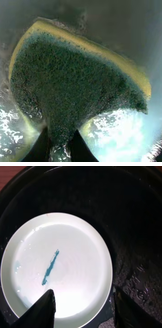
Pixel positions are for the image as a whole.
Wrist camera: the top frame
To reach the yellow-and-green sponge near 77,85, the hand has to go right.
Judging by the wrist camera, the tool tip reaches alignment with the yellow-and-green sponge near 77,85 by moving up.
